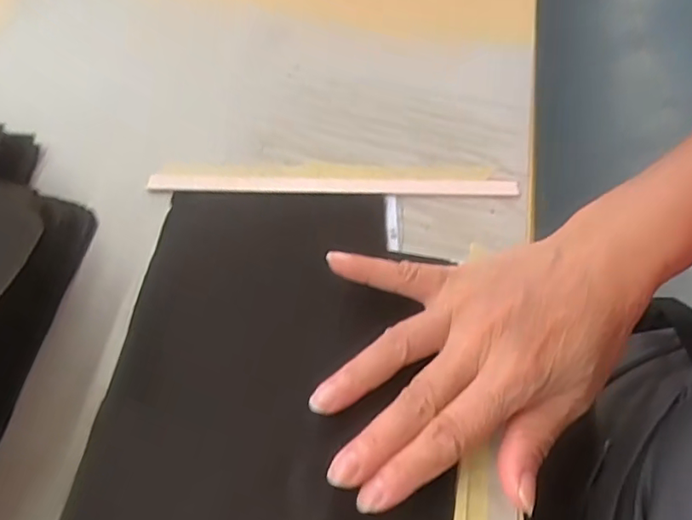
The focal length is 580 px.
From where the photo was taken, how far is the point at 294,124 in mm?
369

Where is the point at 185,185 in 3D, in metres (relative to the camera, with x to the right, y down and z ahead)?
(-0.094, -0.044, 0.337)

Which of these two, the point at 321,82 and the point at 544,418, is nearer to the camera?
the point at 544,418

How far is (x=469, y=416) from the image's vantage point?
0.255 m

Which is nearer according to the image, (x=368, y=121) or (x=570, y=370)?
(x=570, y=370)

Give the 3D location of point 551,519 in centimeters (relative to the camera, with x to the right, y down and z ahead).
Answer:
(12.5, 15.8, 35.2)

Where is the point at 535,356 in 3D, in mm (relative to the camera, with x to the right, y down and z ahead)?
(84, 43, 256)

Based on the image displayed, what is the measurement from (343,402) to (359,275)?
6.5cm

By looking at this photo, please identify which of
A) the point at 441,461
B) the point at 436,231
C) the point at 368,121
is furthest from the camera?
the point at 368,121

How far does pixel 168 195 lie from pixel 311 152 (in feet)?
0.294

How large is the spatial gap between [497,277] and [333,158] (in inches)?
5.17

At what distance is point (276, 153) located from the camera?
1.174 feet

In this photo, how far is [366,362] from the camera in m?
0.278

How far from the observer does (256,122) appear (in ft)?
1.208

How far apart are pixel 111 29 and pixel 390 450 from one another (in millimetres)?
403

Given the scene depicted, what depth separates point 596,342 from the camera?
0.262 metres

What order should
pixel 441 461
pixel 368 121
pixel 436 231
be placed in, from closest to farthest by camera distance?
1. pixel 441 461
2. pixel 436 231
3. pixel 368 121

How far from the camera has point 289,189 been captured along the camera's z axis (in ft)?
1.119

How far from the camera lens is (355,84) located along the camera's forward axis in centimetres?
38.0

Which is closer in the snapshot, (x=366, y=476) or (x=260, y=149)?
(x=366, y=476)

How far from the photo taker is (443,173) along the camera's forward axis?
352 millimetres

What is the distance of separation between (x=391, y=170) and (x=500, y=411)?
0.528 ft

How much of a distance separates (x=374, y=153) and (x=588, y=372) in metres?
0.179
